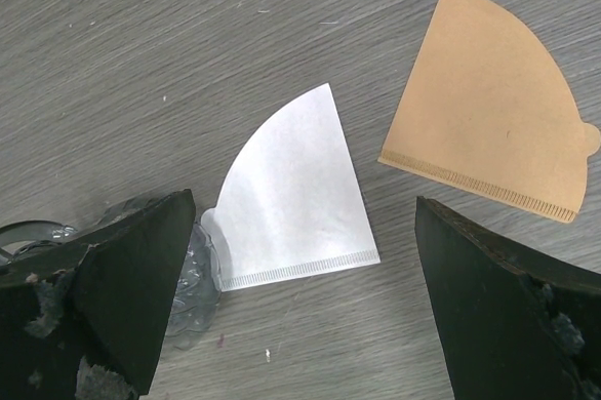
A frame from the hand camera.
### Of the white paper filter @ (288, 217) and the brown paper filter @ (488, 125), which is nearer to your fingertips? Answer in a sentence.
From the fingertips, the nearer of the white paper filter @ (288, 217) and the brown paper filter @ (488, 125) is the white paper filter.

